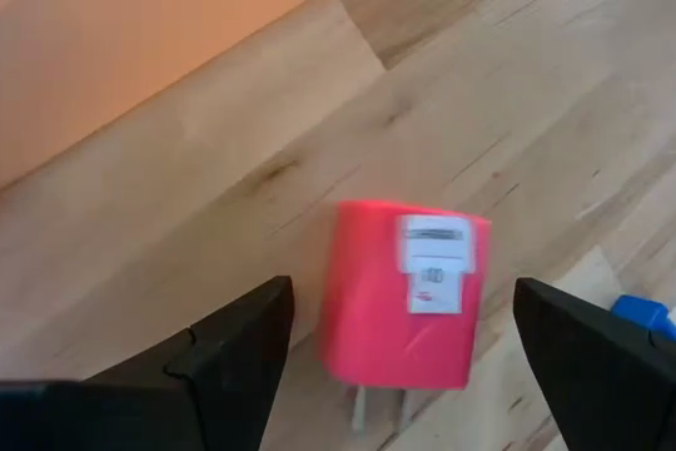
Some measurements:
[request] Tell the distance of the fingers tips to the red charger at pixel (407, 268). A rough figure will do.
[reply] 3 cm
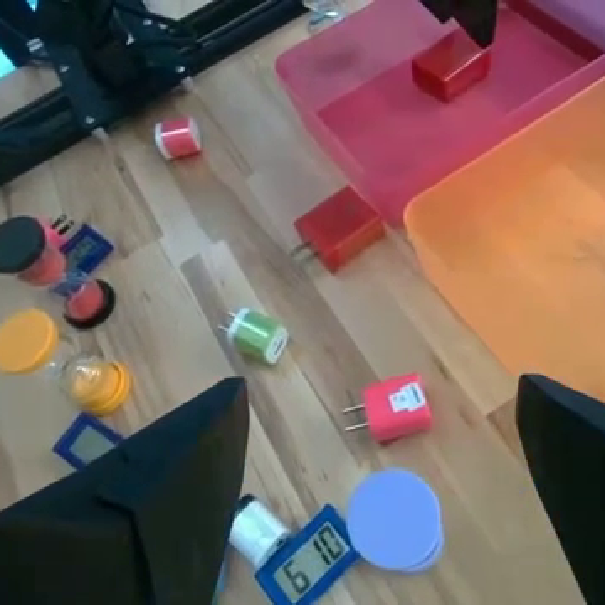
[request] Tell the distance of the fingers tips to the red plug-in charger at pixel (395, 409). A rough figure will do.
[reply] 24 cm
